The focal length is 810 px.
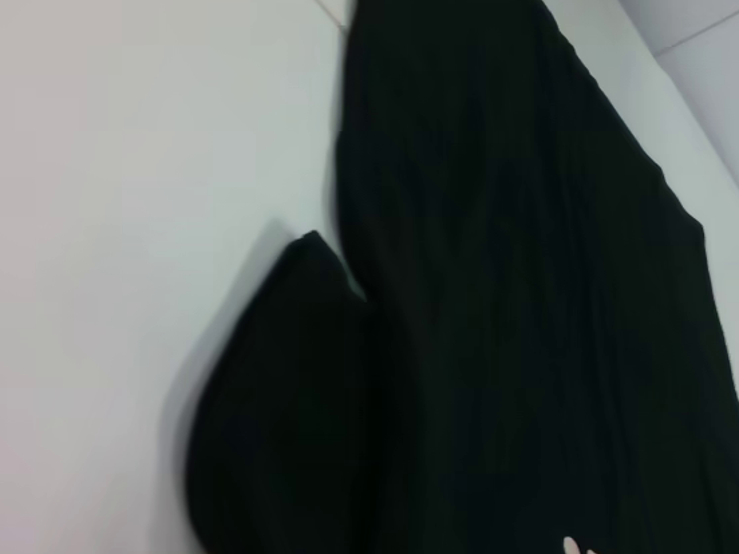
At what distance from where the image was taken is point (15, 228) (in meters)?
0.20

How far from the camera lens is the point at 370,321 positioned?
1.014ft

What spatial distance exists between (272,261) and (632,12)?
0.85 meters

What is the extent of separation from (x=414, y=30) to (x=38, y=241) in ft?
0.95

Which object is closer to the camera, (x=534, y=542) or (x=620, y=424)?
(x=534, y=542)

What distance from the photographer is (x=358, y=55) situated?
15.18 inches

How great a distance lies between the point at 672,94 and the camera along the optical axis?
101.0cm

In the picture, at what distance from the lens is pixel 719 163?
1.10 m

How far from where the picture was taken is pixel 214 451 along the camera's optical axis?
0.739ft

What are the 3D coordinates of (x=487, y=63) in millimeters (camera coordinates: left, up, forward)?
(-74, 134, 514)

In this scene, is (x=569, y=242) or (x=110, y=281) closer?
(x=110, y=281)

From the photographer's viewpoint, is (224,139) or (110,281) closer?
(110,281)

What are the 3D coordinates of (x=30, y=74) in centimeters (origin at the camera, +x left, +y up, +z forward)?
(9.3, 5.5, 22.5)

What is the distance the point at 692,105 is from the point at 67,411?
104.1 cm

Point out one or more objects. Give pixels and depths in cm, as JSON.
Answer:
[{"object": "shirt", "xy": [512, 333], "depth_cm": 40.1}]

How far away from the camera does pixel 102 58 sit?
0.25m

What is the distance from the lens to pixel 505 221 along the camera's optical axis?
0.44 m

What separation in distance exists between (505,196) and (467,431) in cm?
17.1
